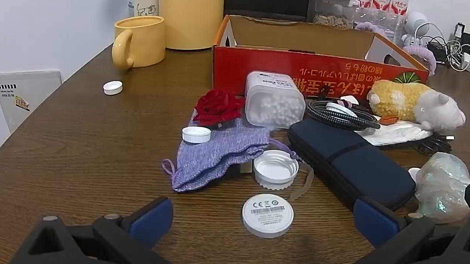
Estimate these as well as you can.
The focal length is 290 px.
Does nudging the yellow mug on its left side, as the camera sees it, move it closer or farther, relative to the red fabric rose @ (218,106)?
Closer

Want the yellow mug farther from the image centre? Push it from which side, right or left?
Right

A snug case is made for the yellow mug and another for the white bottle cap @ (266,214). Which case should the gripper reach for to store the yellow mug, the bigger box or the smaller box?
The bigger box

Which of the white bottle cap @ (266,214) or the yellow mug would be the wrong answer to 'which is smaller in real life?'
The yellow mug

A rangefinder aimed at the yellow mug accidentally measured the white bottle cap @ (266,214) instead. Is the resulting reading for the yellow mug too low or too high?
Too low

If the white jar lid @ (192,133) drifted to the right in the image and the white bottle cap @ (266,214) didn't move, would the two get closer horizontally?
Yes

